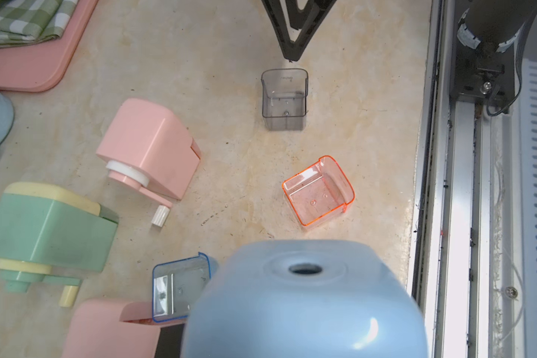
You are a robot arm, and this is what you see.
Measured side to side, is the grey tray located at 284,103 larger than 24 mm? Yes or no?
yes

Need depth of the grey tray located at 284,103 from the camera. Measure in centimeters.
The depth of the grey tray located at 284,103 is 31.1 cm.

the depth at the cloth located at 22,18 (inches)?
The estimated depth of the cloth located at 22,18 from the camera is 13.7 in.

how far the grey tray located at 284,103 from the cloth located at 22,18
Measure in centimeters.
In the real scene, the grey tray located at 284,103 and the cloth located at 22,18 are separated by 38.5 cm, point to point.

